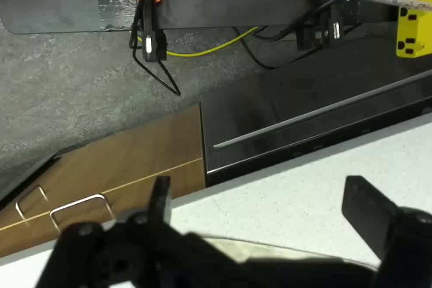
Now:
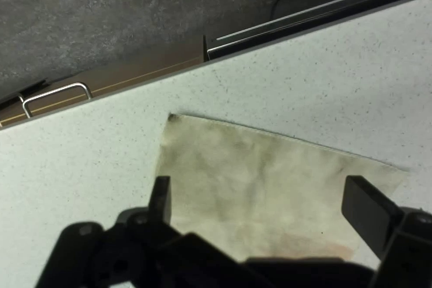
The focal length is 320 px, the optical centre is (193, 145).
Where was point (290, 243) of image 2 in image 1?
out of view
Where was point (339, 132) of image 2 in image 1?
[321, 241]
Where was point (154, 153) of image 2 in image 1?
hidden
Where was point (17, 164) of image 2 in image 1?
hidden
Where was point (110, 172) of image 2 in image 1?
hidden
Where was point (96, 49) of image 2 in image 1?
[101, 119]
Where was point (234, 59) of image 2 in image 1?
[230, 192]
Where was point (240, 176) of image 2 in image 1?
hidden
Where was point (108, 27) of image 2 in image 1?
[112, 99]
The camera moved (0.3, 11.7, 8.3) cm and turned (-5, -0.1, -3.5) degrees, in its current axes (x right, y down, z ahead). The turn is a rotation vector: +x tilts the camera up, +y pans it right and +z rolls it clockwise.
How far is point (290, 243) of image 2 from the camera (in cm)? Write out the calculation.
Match in image 1: out of view, so can't triangulate
Depth by eye ≈ 42.5 cm
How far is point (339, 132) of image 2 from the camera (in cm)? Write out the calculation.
Match in image 1: (321, 241)
Lens distortion: small
Without the rotation = (321, 241) rotated by (5, 0.1, 3.5) degrees = (314, 219)
Shift in y = 219 - 132 = 87 px
Pixels from centre = 219 - 145 = 74 px
Depth = (focal length · move down - pixels from centre · move ahead) / shift = (320 · 11.7 - 74 · 8.3) / 87 = (3744 - 614.2) / 87 = 3129.8 / 87 = 36.0 cm
